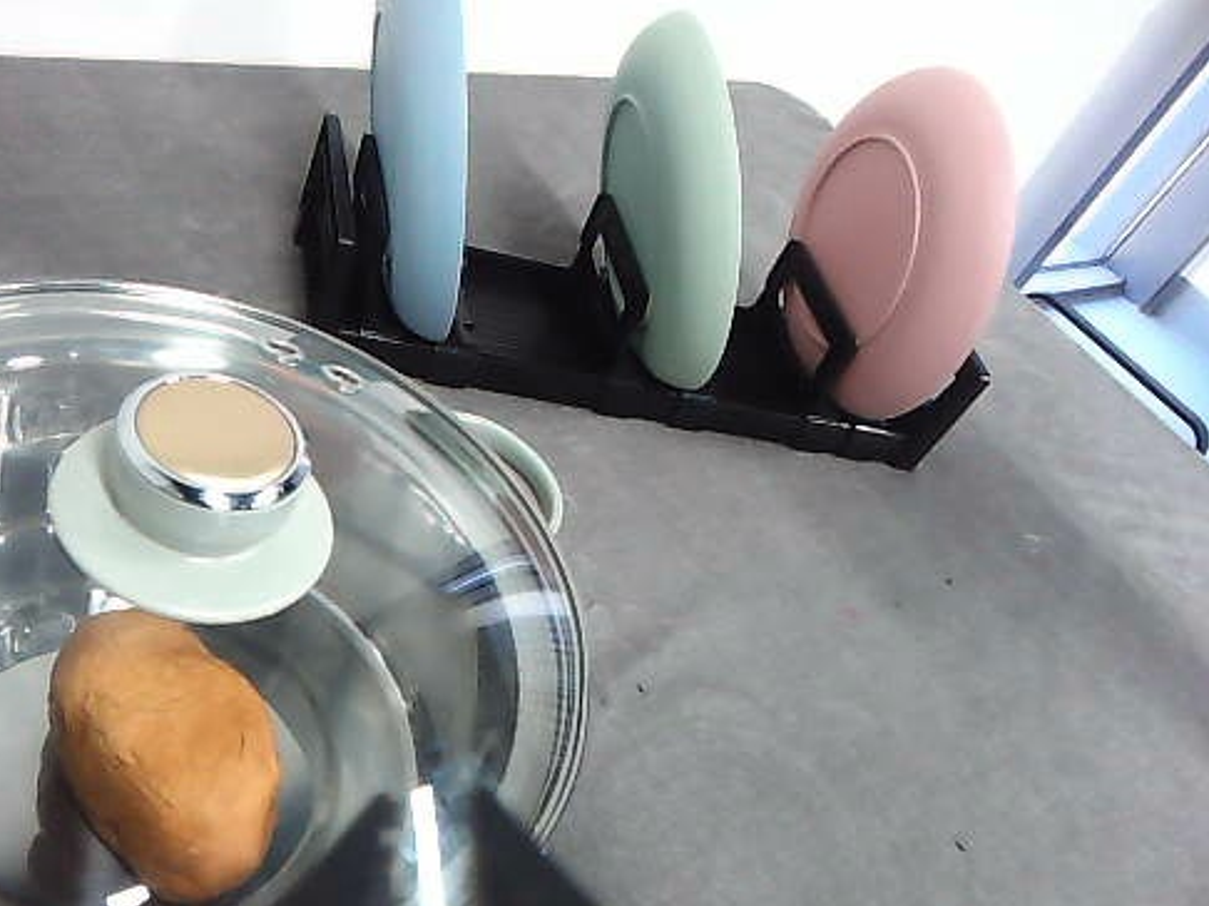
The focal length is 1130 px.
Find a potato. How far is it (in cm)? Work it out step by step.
Pixel: (165, 733)
Edge pixels: (64, 644), (265, 855)
Apparent size = √((265 − 64)² + (855 − 644)²) = 291 px
Physical size ≈ 8.7 cm
Depth = focal length × physical size / apparent size = 1130 × 8.7 / 291 = 33.8 cm
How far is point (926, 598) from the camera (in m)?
0.658
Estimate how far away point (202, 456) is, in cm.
26.6
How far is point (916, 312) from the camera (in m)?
0.624
